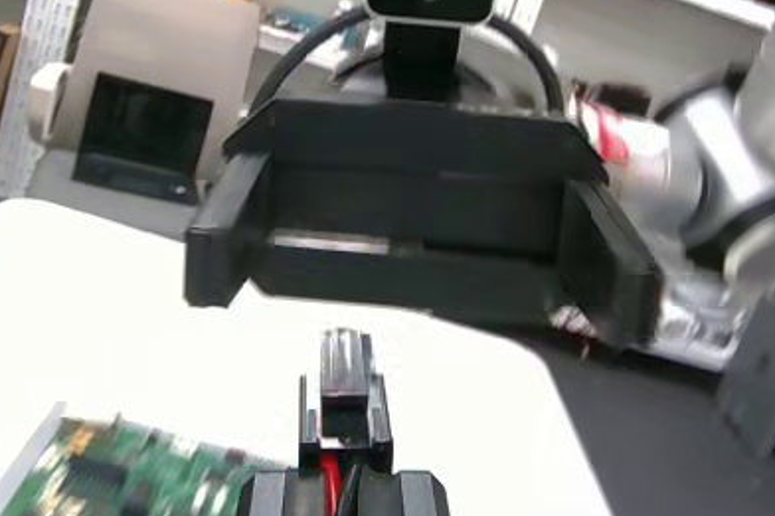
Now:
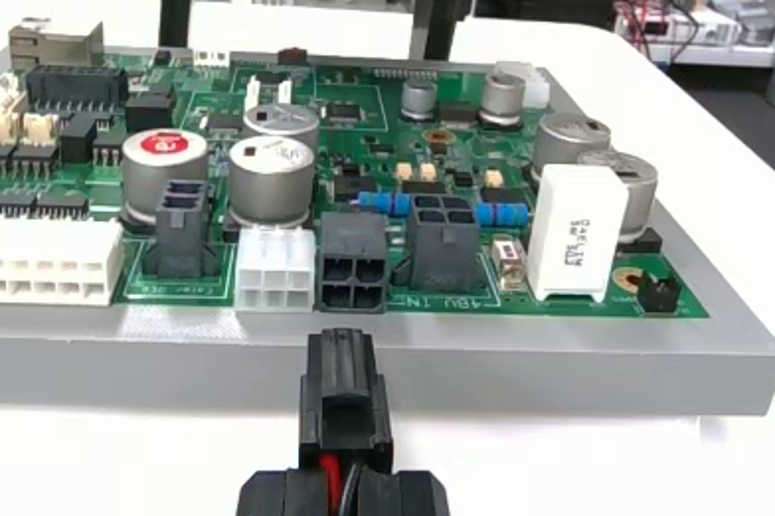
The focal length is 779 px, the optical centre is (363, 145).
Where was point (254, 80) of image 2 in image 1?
[205, 476]
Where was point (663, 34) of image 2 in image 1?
hidden
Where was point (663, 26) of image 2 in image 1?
hidden
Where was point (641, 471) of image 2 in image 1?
out of view
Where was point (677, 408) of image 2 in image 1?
out of view
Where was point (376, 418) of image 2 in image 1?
on the gripper
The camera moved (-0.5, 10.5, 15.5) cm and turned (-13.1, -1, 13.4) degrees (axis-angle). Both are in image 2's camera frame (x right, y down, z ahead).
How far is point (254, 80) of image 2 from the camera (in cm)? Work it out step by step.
Match in image 1: (205, 476)
Lens distortion: small
Corrected for the turn = (205, 476) rotated by (13.1, 1, -13.4) degrees = (285, 306)
Disparity in y = 306 - 80 = 226 px
Pixels from centre = 306 - 145 = 161 px
Depth = (focal length × move down - pixels from centre × move ahead) / disparity = (779 × 10.5 - 161 × 15.5) / 226 = (8179.5 - 2495.5) / 226 = 5684 / 226 = 25.2 cm
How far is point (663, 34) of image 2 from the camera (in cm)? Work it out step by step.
Match in image 1: hidden, so can't triangulate
Depth by eye ≈ 260.4 cm
